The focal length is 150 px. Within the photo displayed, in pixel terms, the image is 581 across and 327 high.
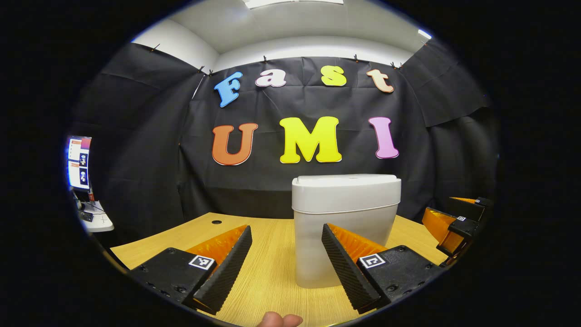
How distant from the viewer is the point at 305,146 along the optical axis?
0.759 meters

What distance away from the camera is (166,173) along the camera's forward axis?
2.138 ft

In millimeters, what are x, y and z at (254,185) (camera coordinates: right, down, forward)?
(-185, 118, 762)

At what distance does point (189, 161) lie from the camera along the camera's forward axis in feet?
2.528

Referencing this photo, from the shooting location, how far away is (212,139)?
2.677 feet

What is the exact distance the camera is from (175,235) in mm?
351

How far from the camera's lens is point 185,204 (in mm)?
744

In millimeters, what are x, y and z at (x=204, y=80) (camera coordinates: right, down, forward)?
(-697, -815, 844)

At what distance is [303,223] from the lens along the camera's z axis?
0.199 metres

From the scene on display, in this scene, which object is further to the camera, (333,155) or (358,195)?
(333,155)

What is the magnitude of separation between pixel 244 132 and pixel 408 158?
3.282ft

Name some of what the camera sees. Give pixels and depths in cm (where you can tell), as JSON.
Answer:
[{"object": "monitor", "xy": [77, 162]}, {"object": "wooden tabletop", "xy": [273, 268], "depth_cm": 27.8}, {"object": "white garbage bin", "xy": [345, 226]}]

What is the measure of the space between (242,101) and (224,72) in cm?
45.2

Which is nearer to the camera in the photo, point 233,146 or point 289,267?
point 289,267

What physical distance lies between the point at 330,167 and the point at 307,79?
0.678 metres

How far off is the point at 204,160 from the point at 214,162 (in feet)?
0.244

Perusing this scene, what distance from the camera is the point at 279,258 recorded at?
0.330 metres

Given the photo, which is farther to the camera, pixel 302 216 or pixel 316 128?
pixel 316 128
